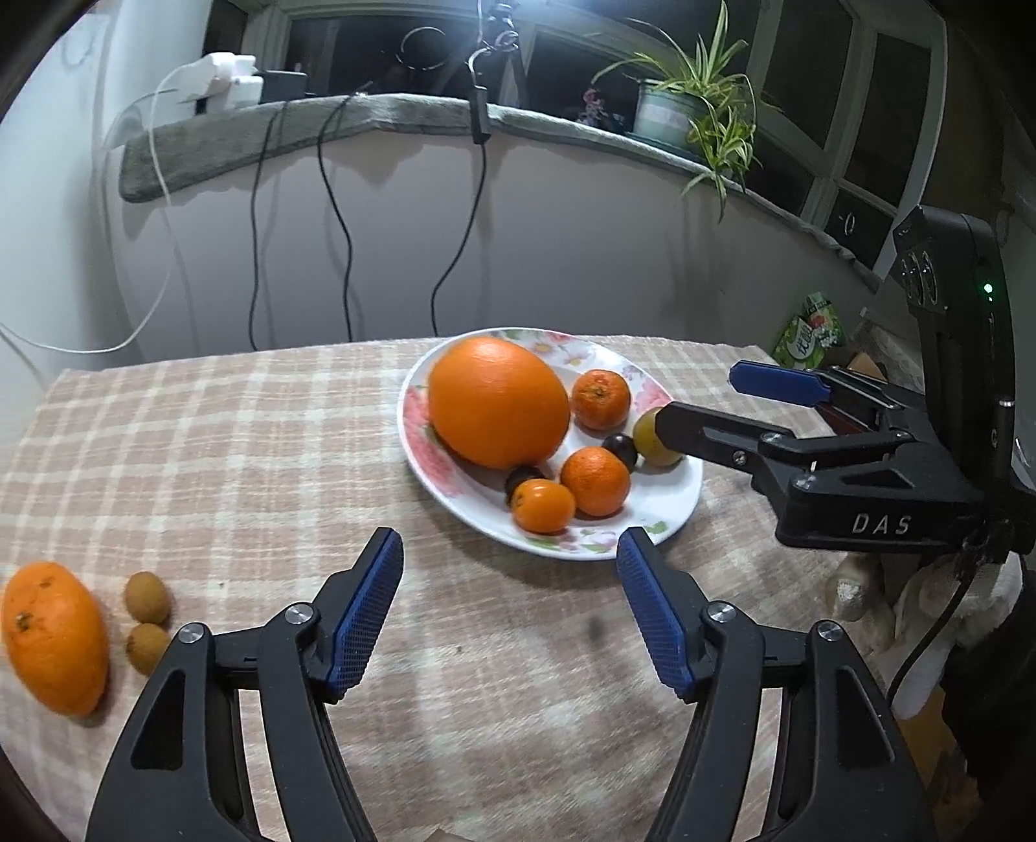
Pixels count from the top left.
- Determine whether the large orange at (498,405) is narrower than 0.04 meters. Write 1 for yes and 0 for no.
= 0
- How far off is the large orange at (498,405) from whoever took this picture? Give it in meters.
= 0.181
